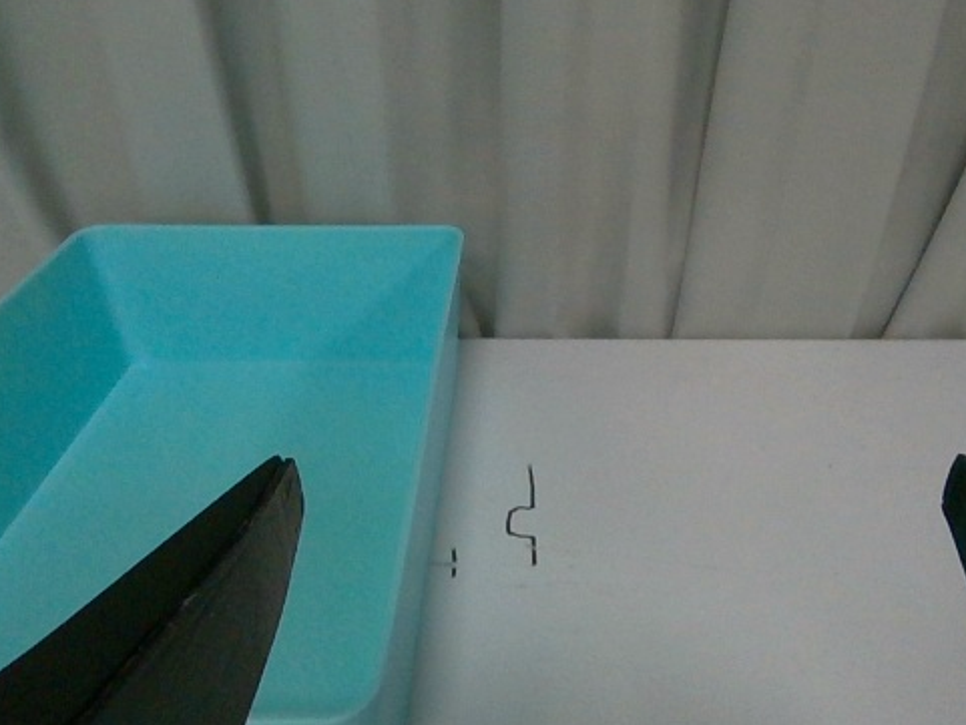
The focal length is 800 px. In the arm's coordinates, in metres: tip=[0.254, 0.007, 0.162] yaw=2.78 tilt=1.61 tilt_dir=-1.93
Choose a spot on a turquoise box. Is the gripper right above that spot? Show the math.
Turquoise box: pixel (159, 444)
Going straight down, the gripper lands: below the image
Gap right in the image ≈ -0.229 m
Gap up in the image ≈ 0.297 m
Image right, in the arm's axes = (cos(yaw), sin(yaw)) = (cos(2.78), sin(2.78)) = (-0.935, 0.354)
Image up, in the arm's axes = (-sin(yaw), cos(yaw)) = (-0.354, -0.935)
Move = gap right · image right + gap up · image up = -0.229 · (-0.935, 0.354) + 0.297 · (-0.354, -0.935) = (0.109, -0.359) m
Target = tip + move = (0.254, 0.007) + (0.109, -0.359) = (0.363, -0.352) m
Length of the move = √(0.109² + (-0.359)²) = 0.375 m
Lined up (within 0.02 m)? 0.375 ≥ 0.02, so no
